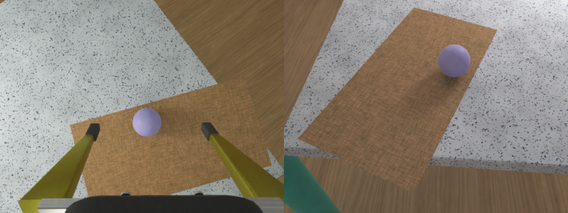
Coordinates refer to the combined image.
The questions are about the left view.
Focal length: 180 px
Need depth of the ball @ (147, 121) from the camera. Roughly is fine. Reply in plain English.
Maybe 34 cm.
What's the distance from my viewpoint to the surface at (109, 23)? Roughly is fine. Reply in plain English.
Approximately 41 cm.
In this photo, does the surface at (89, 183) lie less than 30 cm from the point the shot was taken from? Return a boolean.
false
